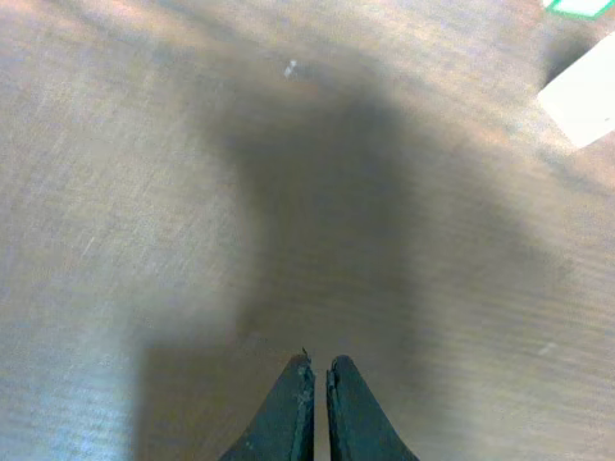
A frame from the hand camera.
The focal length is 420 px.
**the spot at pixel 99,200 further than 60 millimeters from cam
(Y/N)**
Y.

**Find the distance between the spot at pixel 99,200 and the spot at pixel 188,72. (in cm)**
5.3 centimeters.

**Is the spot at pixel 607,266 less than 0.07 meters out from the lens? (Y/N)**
N.

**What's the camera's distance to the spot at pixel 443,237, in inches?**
5.7 inches.

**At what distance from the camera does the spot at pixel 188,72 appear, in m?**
0.142 meters.

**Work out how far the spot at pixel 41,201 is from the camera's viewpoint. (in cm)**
12.2 centimeters.

